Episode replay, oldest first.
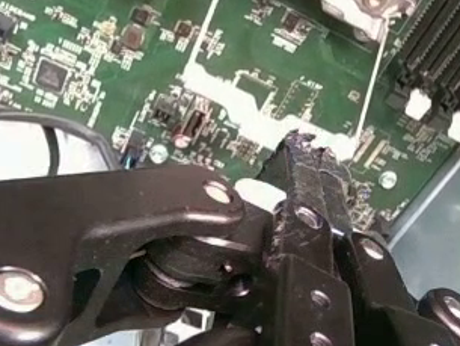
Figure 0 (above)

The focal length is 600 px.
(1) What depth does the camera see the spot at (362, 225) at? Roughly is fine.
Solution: 11 inches
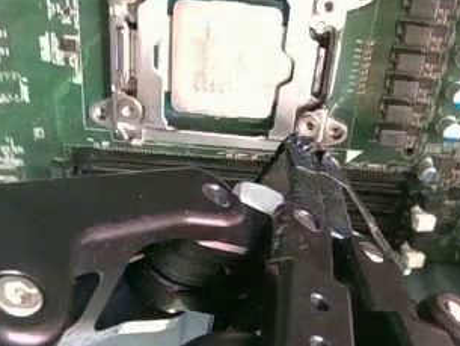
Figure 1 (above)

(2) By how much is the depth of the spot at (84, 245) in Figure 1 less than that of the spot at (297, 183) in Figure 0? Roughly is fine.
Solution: 2 inches
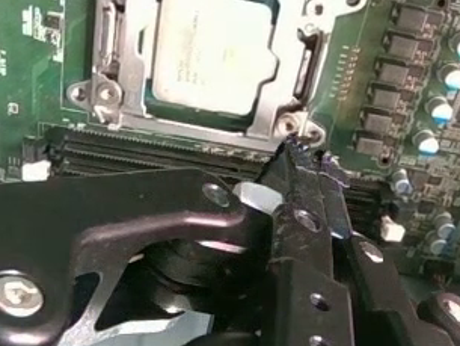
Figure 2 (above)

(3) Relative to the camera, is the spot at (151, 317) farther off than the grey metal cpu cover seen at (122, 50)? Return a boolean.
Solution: false
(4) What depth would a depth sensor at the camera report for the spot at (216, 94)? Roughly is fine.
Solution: 9 inches
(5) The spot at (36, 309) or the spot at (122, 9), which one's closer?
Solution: the spot at (36, 309)
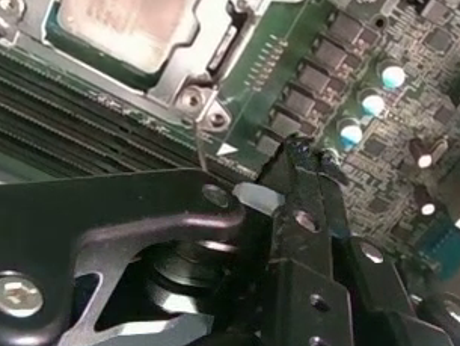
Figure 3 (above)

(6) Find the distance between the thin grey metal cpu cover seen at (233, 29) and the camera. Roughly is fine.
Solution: 8 inches
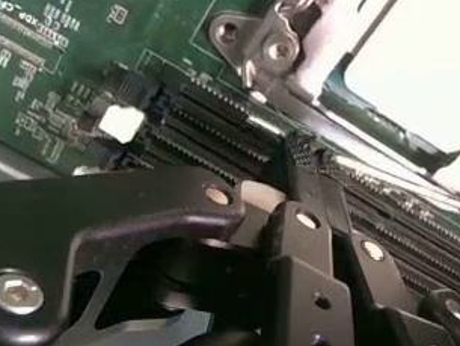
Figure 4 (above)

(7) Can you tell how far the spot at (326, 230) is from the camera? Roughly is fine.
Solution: 5 inches
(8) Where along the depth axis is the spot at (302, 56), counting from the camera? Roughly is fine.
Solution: 6 inches
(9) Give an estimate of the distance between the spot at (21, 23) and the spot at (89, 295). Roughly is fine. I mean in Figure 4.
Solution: 4 inches
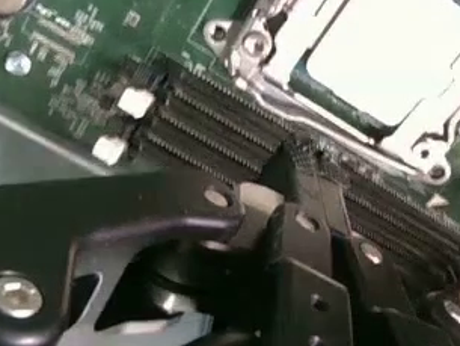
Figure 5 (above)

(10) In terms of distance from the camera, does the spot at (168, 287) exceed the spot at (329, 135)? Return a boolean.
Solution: false
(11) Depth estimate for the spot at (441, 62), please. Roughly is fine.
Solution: 7 inches
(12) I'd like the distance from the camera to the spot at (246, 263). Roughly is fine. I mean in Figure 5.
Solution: 4 inches
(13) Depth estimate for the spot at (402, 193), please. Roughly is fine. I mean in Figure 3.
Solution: 9 inches
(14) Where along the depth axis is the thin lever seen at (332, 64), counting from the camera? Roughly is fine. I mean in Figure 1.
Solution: 9 inches
